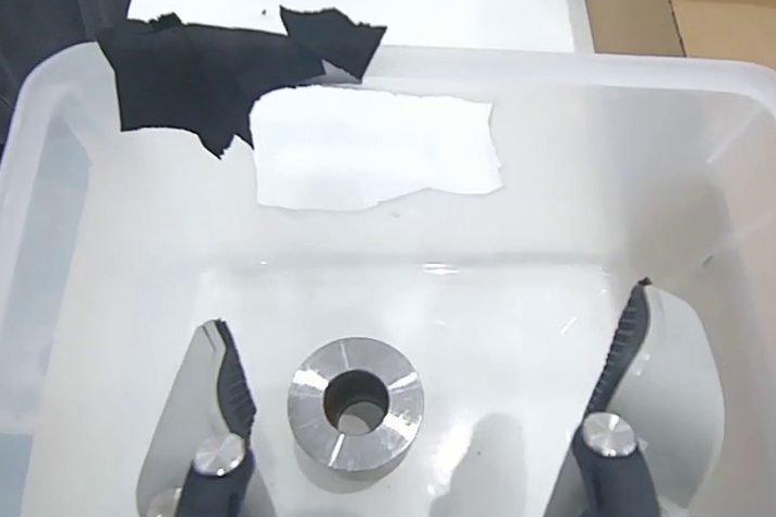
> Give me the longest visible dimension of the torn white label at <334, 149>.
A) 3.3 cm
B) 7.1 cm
B) 7.1 cm
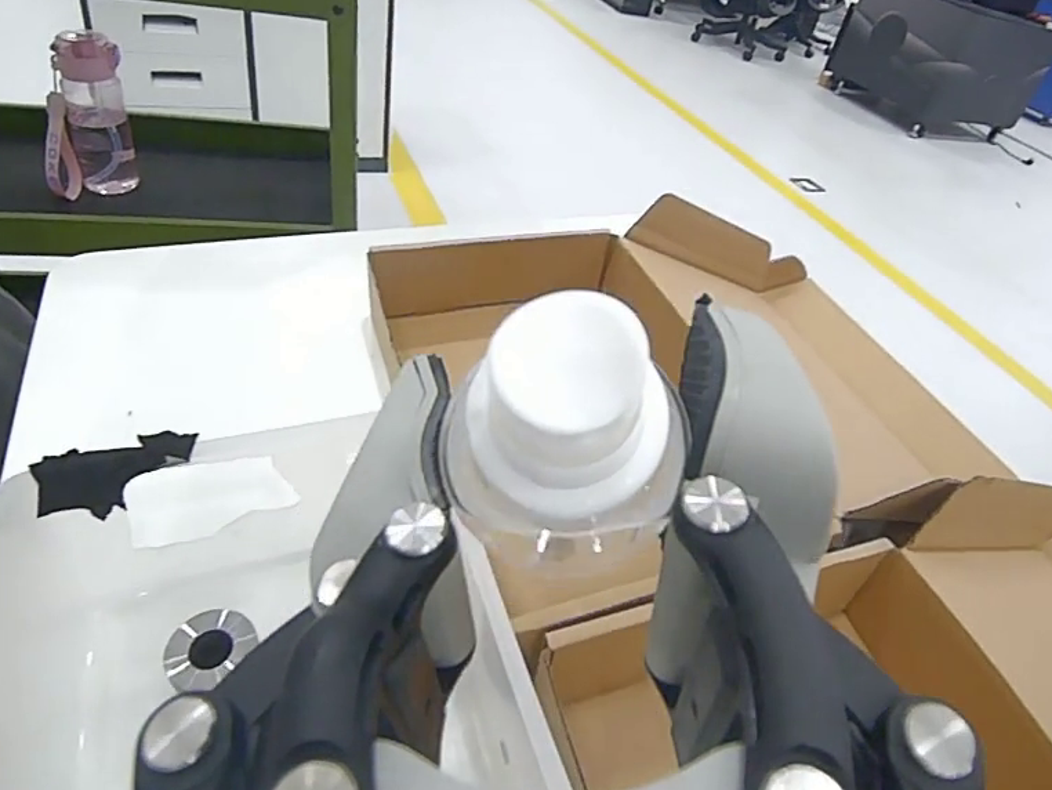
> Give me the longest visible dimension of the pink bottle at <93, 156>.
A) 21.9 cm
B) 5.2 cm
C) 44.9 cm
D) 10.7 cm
A) 21.9 cm
